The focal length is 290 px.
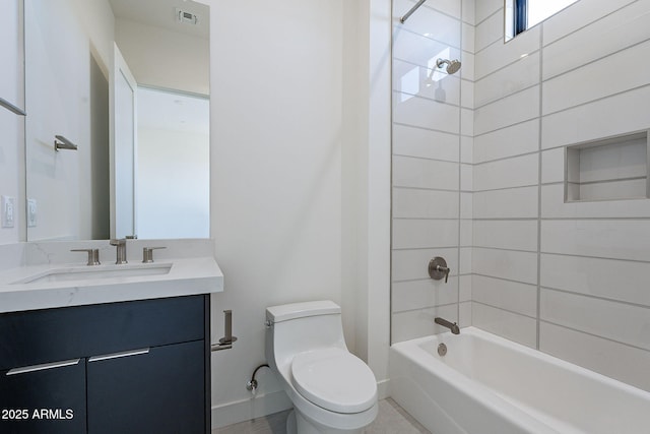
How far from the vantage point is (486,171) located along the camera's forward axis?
198 centimetres

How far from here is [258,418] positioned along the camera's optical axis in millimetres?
1635

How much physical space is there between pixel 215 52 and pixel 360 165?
998 mm

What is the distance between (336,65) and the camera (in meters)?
1.88

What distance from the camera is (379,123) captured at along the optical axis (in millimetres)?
1761

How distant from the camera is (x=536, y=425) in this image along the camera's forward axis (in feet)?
3.58

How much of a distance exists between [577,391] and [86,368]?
205cm

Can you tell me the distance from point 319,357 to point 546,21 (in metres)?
2.20

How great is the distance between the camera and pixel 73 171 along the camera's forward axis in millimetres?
1402

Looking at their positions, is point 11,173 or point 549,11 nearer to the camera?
point 11,173

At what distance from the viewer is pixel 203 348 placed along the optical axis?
39.4 inches

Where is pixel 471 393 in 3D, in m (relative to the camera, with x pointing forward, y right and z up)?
(1.30, 0.65, -0.78)

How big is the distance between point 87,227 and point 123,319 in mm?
766

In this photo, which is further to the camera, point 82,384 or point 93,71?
point 93,71

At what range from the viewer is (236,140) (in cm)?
161

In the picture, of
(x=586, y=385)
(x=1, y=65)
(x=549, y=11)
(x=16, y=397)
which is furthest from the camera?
(x=549, y=11)

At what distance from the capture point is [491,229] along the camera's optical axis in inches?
77.2

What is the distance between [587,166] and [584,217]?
278 mm

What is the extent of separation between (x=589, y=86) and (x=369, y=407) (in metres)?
1.82

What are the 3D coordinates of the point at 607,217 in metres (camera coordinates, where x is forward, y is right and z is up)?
(1.40, 1.35, 0.00)

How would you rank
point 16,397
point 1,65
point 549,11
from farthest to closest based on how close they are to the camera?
1. point 549,11
2. point 1,65
3. point 16,397

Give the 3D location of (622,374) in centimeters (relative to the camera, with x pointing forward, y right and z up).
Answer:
(135, 136, -72)

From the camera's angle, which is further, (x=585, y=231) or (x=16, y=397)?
(x=585, y=231)
